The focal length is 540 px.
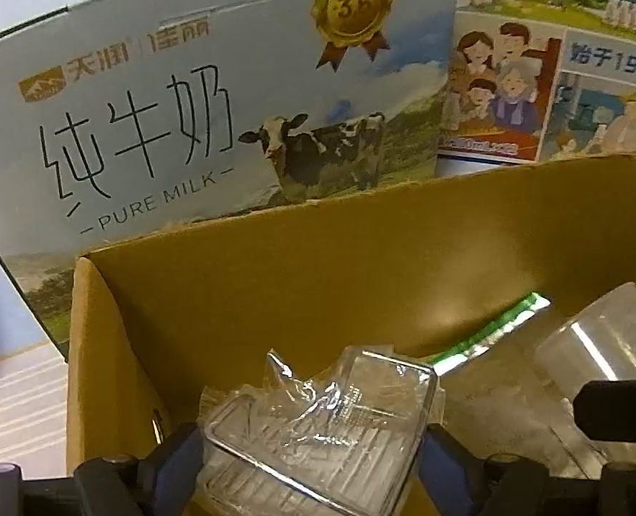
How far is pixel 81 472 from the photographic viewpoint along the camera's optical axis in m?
0.087

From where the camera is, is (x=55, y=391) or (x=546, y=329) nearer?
(x=546, y=329)

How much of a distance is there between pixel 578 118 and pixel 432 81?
140mm

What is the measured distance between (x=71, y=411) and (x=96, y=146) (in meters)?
0.126

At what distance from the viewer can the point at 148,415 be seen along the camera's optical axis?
20.9cm

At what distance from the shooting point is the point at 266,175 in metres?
0.284

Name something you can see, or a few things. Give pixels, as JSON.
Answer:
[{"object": "clear plastic container", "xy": [304, 458]}, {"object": "measuring cup", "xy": [608, 343]}]

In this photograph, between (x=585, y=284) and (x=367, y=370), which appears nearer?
(x=367, y=370)

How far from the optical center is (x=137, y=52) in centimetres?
20.2

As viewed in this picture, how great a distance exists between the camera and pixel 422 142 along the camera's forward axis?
33.5 cm

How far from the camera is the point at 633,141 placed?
0.364m

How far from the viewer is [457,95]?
0.372m

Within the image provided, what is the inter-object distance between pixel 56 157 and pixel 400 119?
0.193 meters

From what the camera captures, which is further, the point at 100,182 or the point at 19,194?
the point at 100,182

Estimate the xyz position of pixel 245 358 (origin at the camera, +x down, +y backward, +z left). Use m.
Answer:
(0.047, -0.247, 0.034)

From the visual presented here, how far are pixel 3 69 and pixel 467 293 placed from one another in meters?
0.229

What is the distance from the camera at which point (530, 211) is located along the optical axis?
0.222m

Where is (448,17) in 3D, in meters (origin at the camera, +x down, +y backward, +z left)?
(-0.137, -0.276, -0.073)
